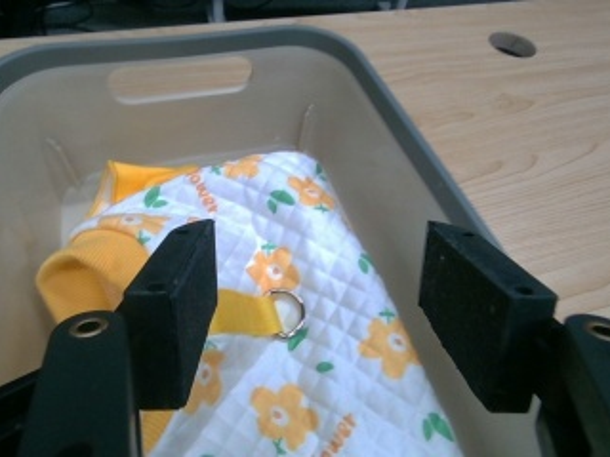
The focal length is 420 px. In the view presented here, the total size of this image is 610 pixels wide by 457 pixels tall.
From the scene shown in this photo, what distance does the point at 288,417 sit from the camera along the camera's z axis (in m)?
0.175

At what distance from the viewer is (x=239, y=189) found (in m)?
0.224

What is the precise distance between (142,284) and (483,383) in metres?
0.066

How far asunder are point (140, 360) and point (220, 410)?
113 millimetres

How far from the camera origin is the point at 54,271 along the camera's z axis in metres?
0.171

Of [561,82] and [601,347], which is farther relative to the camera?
[561,82]

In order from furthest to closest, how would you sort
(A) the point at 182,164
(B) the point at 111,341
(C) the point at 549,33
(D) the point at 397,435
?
(C) the point at 549,33
(A) the point at 182,164
(D) the point at 397,435
(B) the point at 111,341

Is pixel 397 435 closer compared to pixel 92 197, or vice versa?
pixel 397 435

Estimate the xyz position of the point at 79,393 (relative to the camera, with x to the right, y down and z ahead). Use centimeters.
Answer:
(-2.9, 2.2, 5.2)

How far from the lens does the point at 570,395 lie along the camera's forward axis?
0.064 metres

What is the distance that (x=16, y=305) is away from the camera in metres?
0.164

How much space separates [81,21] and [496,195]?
1.693 meters

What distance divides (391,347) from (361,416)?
34 millimetres

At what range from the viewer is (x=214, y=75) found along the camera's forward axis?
0.296 m

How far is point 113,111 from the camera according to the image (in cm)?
23.6

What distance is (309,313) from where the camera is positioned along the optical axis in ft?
0.664

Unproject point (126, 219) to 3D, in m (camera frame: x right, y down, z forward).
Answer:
(-0.083, -0.004, 0.188)

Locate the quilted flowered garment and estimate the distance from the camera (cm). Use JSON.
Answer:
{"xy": [296, 362], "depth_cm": 19.1}
